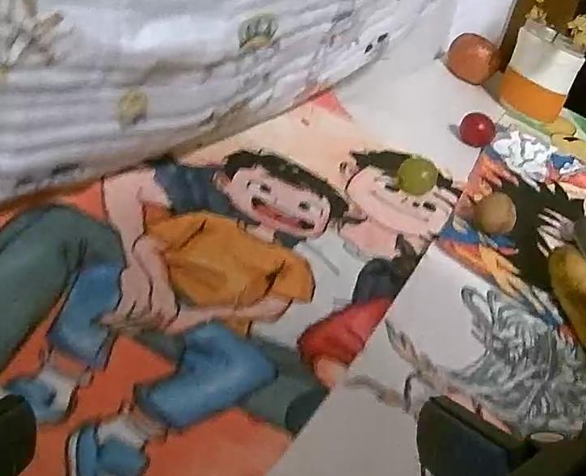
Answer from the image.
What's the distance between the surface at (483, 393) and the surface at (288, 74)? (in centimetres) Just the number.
20.6

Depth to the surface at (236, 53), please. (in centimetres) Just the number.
26.7

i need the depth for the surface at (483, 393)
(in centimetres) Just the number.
24.8

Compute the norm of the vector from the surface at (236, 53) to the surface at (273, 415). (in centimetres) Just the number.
16.1

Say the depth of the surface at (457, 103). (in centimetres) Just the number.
61.0

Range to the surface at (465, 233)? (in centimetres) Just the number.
36.8

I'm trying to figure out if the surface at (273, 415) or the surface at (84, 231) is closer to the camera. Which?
surface at (273, 415)

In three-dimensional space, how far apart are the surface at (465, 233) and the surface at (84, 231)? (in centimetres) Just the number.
23.2

